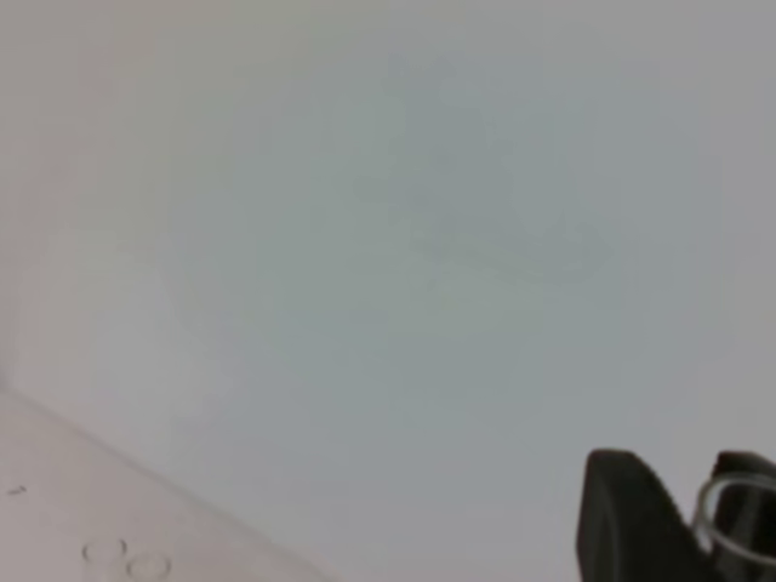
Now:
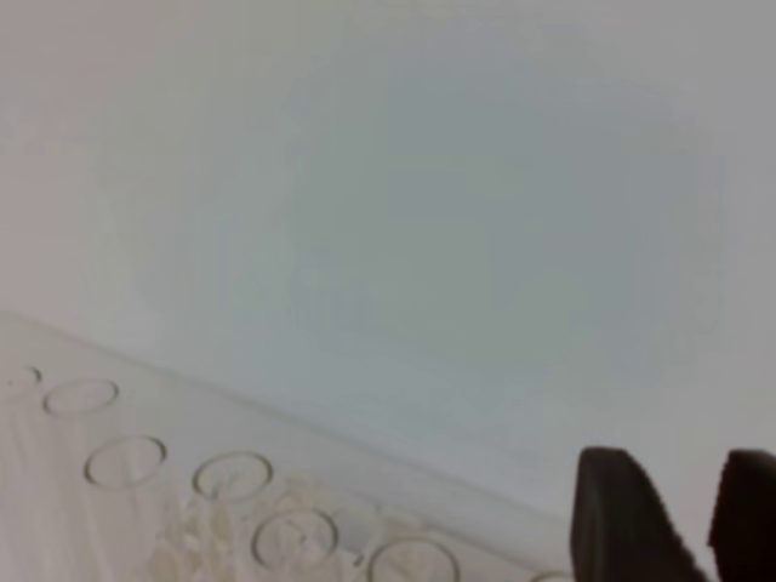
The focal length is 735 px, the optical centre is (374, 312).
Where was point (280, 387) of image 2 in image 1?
[272, 521]
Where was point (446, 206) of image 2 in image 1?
[411, 408]
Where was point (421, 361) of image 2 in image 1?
[383, 520]
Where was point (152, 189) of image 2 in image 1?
[195, 355]
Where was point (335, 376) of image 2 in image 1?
[316, 520]
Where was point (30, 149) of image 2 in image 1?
[105, 309]
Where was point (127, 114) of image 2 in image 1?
[185, 299]
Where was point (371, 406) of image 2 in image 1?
[342, 549]
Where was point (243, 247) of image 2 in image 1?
[258, 409]
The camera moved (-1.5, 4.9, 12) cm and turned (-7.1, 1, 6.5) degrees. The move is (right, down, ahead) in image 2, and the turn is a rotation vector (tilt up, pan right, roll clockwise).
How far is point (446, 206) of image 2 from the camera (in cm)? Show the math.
Same point in image 1: (411, 408)
Lens distortion: small
Without the rotation = (411, 408) rotated by (7.1, -1, -6.5) degrees = (403, 313)
Parallax in y = 313 - 206 = 107 px
Pixels from centre = 313 - 312 = 1 px
Depth = (focal length * move down - pixels from centre * move ahead) / parallax = (735 * 4.9 - 1 * 12) / 107 = (3601.5 - 12) / 107 = 3589.5 / 107 = 33.5 cm
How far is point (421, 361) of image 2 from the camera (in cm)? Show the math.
Same point in image 1: (383, 520)
Lens distortion: small
Without the rotation = (383, 520) rotated by (7.1, -1, -6.5) degrees = (388, 423)
Parallax in y = 423 - 361 = 62 px
Pixels from centre = 423 - 312 = 111 px
Depth = (focal length * move down - pixels from centre * move ahead) / parallax = (735 * 4.9 - 111 * 12) / 62 = (3601.5 - 1332) / 62 = 2269.5 / 62 = 36.6 cm
